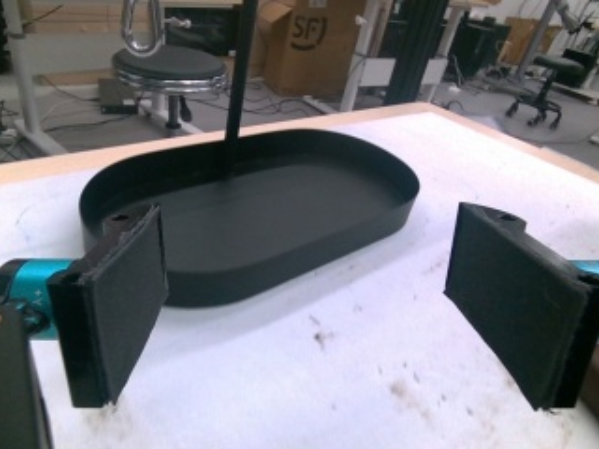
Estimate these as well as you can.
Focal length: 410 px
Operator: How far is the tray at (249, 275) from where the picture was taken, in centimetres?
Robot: 24.6 cm
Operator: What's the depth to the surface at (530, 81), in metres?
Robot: 3.692 m
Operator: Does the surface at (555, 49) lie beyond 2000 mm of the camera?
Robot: yes
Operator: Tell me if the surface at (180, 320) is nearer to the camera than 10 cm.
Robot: no
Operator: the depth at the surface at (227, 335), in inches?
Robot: 9.1 in
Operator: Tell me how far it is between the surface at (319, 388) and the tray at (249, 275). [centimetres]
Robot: 7.5 cm
